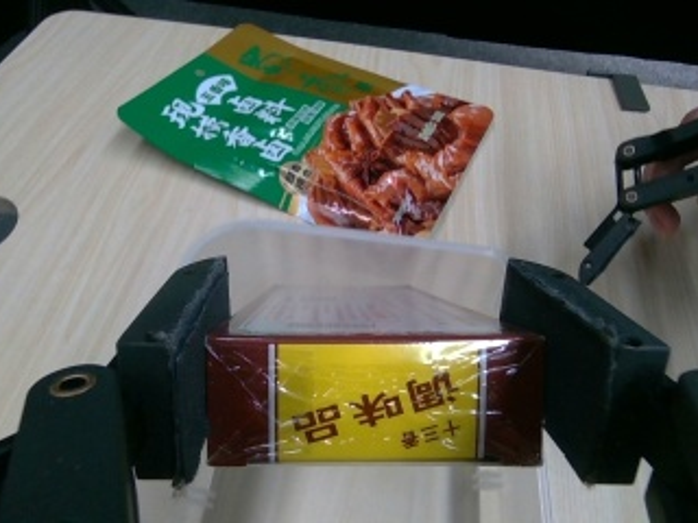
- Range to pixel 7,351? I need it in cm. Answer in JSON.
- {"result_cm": 24}
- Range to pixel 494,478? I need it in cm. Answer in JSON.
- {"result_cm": 23}
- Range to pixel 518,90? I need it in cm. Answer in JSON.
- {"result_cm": 39}
